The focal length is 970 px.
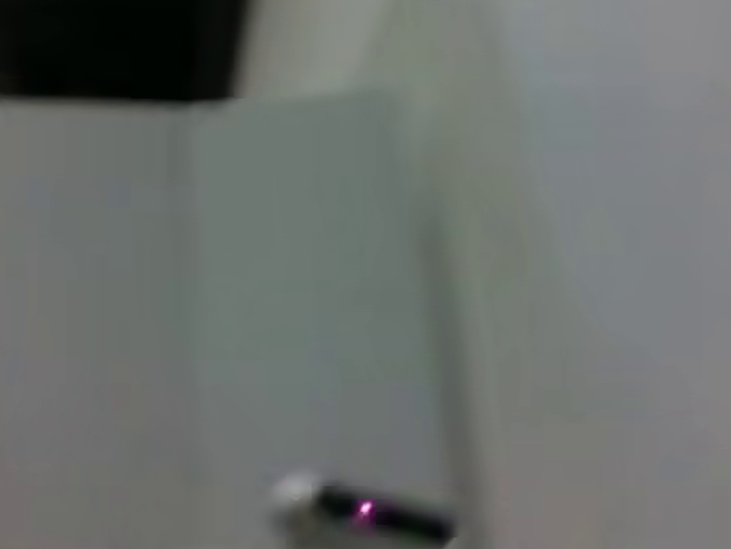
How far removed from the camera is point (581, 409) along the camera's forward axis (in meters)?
0.87

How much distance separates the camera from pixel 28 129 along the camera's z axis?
1.29 m

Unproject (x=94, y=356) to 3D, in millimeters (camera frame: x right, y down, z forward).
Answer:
(-344, 103, 1239)

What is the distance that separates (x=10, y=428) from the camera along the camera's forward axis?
1215 millimetres

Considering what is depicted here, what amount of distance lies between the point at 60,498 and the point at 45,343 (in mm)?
192

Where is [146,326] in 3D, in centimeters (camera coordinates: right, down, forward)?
(-28.1, 6.7, 125.1)

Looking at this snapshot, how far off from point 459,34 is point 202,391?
0.54 m

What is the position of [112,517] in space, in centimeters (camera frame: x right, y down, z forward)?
(-31.1, 29.8, 120.6)

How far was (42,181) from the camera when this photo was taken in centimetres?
127.6

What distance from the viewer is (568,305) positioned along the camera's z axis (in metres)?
0.88

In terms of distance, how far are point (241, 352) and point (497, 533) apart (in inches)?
15.47

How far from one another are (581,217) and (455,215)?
0.974 ft

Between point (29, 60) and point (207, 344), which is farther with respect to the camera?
point (29, 60)

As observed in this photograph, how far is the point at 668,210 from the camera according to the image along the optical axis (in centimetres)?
72.4

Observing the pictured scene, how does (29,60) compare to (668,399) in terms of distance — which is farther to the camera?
(29,60)

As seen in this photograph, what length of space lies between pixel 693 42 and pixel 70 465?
88.8cm

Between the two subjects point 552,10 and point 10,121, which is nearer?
point 552,10

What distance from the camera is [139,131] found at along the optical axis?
1.30 metres

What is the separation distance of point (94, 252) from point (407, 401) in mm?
448

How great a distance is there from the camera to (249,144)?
1.31 metres

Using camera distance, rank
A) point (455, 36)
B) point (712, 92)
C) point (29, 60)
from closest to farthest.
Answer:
1. point (712, 92)
2. point (455, 36)
3. point (29, 60)

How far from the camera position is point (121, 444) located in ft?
4.01

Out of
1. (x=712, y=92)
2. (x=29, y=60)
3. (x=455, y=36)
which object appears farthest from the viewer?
(x=29, y=60)
